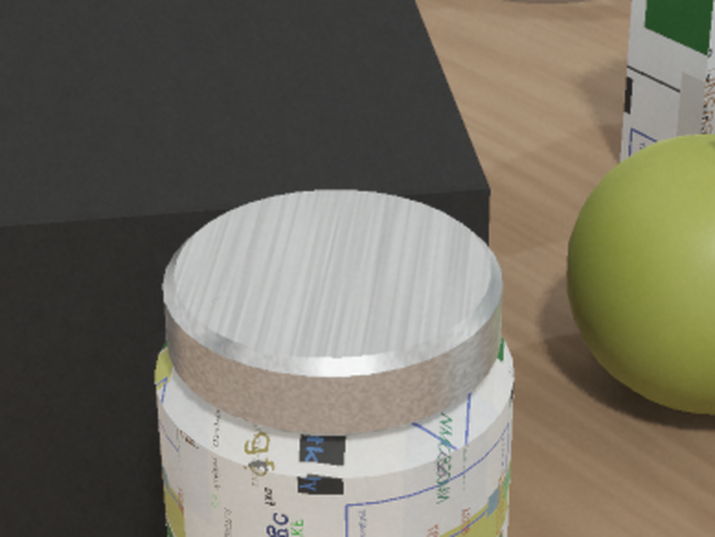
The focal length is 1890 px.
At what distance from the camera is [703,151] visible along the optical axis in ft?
1.394

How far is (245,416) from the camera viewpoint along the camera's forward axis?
11.85 inches

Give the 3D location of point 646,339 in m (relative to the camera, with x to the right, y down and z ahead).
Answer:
(0.062, 0.015, 0.416)

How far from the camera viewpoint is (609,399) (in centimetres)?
44.9

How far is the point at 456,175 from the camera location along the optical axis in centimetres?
36.9

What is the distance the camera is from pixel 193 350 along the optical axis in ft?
0.993

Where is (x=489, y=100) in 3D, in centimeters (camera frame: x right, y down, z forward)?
(4.0, -5.1, 57.9)

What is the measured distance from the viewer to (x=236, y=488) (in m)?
0.307

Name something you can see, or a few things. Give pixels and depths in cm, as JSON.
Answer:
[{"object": "jar", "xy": [337, 458], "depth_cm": 30.1}, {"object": "box", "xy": [113, 168], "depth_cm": 37.3}]

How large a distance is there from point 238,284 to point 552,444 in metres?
0.144

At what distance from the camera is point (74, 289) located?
1.198 feet

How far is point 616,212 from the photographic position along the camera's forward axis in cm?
42.2

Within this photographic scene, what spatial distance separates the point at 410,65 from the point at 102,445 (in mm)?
105
